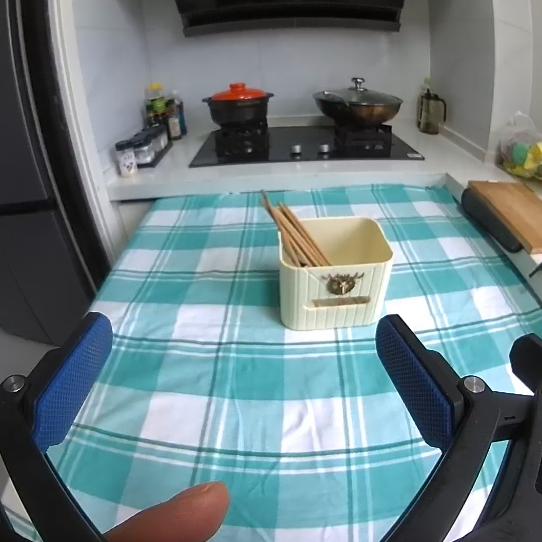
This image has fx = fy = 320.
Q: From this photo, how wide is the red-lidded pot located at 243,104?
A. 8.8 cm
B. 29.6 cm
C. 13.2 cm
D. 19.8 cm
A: D
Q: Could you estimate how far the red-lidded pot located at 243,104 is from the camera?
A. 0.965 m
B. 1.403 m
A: A
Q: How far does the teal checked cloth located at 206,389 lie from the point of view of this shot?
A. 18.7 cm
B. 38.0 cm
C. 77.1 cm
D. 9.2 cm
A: B
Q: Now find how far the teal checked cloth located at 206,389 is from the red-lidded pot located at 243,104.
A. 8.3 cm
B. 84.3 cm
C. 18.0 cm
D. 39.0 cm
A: B
